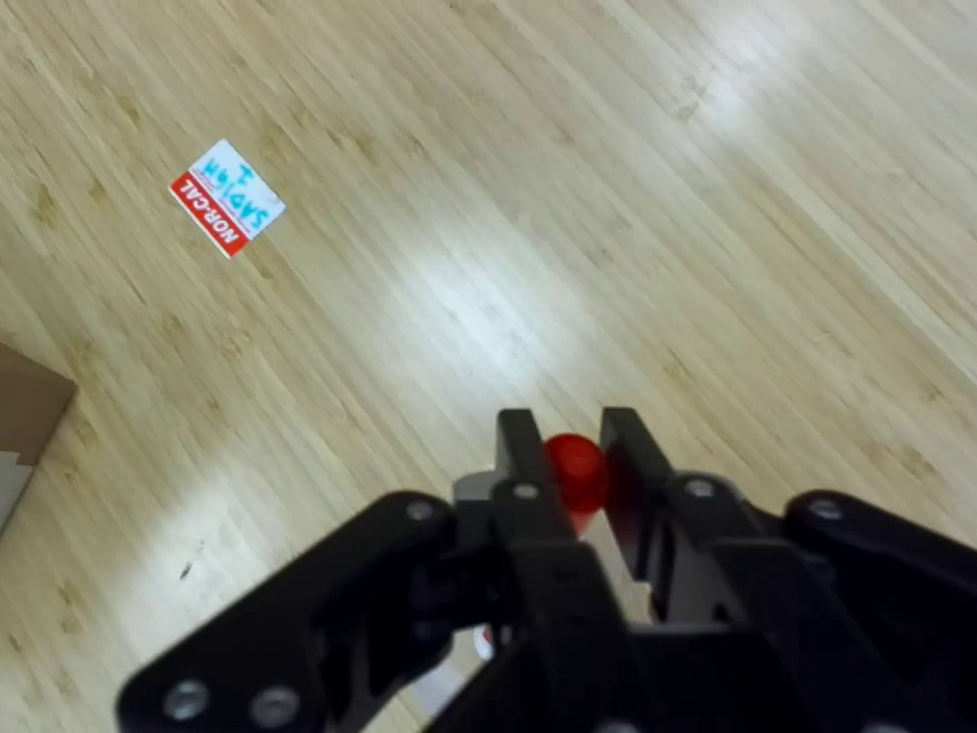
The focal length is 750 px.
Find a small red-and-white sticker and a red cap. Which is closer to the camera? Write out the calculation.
Small red-and-white sticker: at (232, 205), depth ≈ 36.0 cm
Red cap: at (576, 456), depth ≈ 15.8 cm
Depths: 15.8 < 36.0
Closer to the camera: red cap
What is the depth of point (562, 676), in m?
0.077
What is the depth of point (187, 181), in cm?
36.5
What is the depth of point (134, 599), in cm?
33.5
